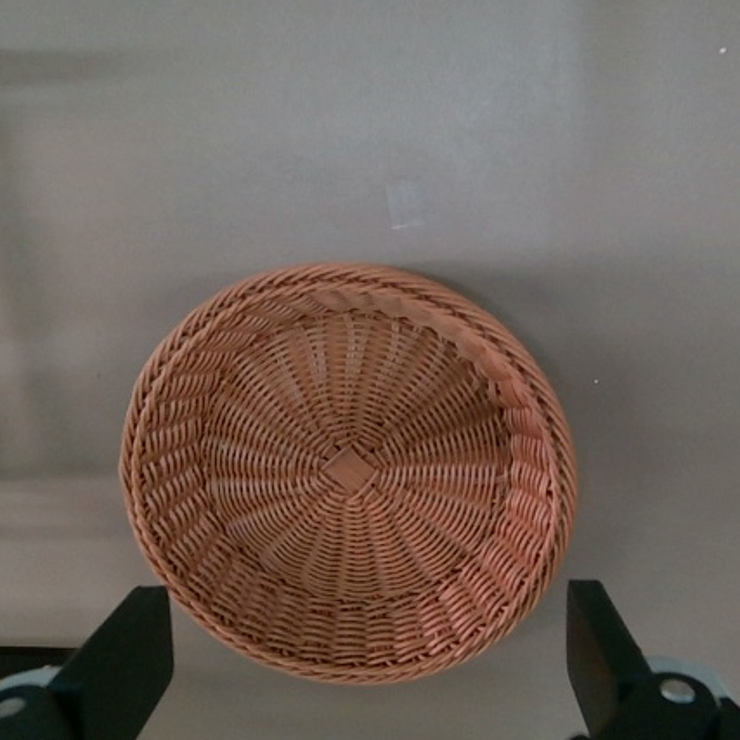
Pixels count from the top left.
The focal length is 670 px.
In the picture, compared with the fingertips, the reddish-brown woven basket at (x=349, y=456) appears higher.
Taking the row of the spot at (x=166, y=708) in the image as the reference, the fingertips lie above it.
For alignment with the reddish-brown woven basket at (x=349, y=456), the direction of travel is left.
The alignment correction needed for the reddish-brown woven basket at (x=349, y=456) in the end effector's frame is 3.2 centimeters left and 7.9 centimeters down.
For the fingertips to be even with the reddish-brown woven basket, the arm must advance 30.9 centimeters.
